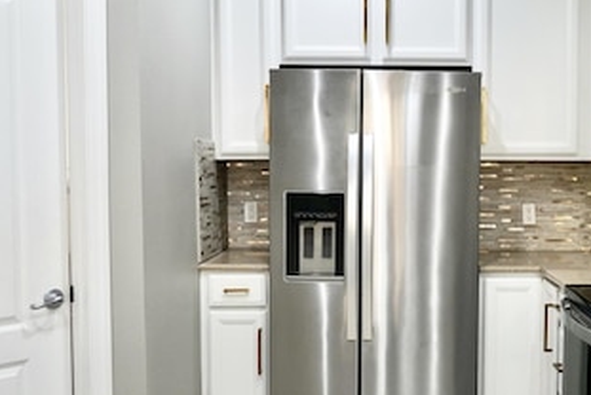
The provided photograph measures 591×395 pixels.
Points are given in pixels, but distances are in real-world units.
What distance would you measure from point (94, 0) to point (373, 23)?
1.33 metres

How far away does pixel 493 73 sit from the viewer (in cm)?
315

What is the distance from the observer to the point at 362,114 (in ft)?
9.49

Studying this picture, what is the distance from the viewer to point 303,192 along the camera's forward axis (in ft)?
9.73

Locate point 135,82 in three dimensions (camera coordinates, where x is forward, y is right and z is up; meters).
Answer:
(2.40, -0.52, 0.38)

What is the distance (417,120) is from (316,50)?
66 cm

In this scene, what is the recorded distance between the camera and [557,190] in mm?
3447

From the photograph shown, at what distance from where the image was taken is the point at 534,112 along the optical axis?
3.15 meters

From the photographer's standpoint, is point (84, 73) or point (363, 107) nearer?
point (84, 73)

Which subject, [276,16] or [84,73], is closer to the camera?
[84,73]

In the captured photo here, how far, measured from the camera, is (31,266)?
91.0 inches

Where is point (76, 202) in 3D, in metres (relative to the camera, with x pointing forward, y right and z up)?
(2.34, -0.69, -0.02)

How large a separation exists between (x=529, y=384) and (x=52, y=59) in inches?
91.0

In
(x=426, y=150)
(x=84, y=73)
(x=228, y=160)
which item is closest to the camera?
(x=84, y=73)

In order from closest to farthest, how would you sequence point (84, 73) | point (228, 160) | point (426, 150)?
point (84, 73)
point (426, 150)
point (228, 160)

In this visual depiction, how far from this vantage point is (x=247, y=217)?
11.9 feet

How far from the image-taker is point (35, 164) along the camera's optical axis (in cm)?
231

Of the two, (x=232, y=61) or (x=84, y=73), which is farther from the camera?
(x=232, y=61)

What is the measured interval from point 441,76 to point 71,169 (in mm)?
1480

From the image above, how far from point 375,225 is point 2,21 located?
4.99 feet

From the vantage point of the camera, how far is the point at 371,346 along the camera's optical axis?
2918 millimetres

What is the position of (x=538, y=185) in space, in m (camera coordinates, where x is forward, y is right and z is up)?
(3.46, 1.28, 0.07)

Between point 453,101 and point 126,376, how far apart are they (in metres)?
1.65
